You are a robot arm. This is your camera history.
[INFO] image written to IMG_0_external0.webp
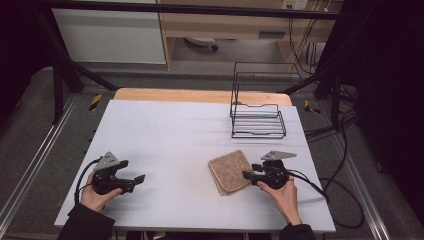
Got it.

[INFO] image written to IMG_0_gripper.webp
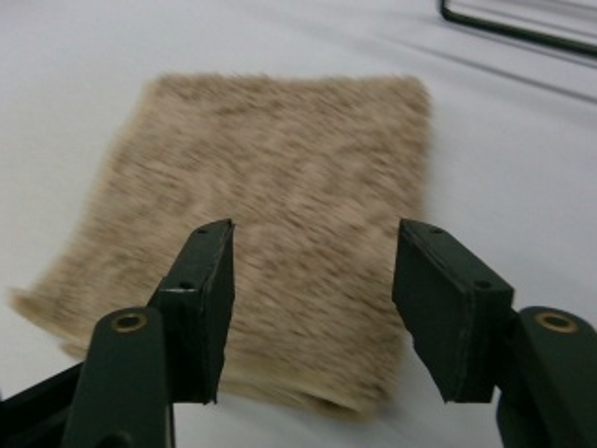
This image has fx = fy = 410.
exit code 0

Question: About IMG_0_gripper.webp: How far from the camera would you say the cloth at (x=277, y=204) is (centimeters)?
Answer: About 16.6 cm

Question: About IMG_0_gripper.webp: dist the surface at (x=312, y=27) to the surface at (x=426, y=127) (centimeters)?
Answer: About 9.6 cm

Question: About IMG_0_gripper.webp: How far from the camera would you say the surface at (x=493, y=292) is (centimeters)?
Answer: About 6.8 cm

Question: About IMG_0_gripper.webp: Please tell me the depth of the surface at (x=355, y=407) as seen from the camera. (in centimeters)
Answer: About 12.3 cm

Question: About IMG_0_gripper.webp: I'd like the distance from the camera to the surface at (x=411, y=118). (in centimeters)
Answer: About 17.6 cm

